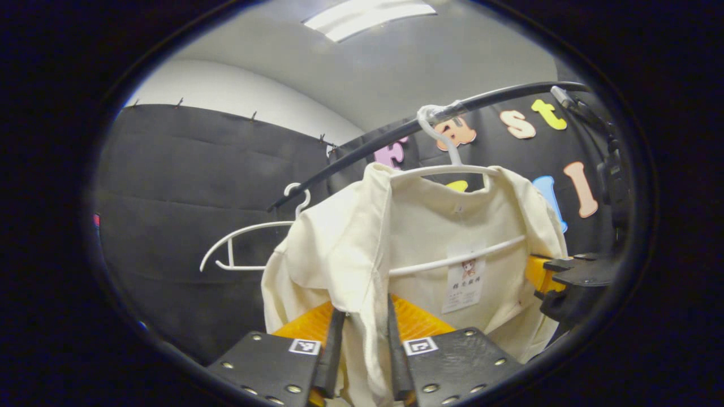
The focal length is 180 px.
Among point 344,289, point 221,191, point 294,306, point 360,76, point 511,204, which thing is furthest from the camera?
point 360,76

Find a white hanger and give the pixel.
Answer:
[455,167]

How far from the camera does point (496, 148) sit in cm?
68.9

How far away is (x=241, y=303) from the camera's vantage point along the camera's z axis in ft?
2.011

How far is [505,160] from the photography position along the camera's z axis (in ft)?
2.131

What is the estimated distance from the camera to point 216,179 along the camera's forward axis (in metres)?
0.707

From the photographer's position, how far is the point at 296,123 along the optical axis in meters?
1.590

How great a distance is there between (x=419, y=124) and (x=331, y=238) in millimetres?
167

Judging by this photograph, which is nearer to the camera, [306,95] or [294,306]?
[294,306]

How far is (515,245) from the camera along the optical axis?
15.5 cm

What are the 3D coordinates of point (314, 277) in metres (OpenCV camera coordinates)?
(-0.035, 0.060, 0.119)

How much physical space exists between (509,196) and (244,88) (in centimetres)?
211.6

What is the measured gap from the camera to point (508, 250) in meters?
0.159

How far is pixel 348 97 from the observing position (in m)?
2.048

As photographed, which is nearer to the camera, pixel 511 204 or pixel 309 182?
pixel 511 204

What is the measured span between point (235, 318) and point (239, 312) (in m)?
0.049

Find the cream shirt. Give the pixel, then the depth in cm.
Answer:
(430, 237), 16.2 cm

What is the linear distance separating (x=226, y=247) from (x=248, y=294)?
0.286 metres

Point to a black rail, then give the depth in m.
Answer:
[396,133], 0.215 m

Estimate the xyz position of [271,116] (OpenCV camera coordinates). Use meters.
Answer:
(-0.841, -0.930, 1.345)
